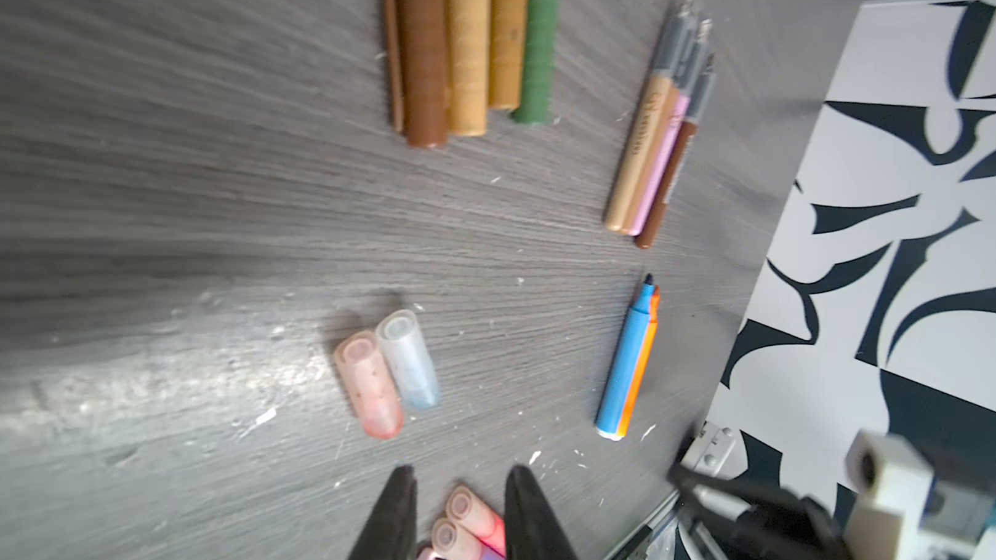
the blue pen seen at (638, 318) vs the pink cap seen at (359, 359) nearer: pink cap
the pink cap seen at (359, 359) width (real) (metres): 0.015
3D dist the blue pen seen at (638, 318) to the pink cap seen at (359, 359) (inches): 9.0
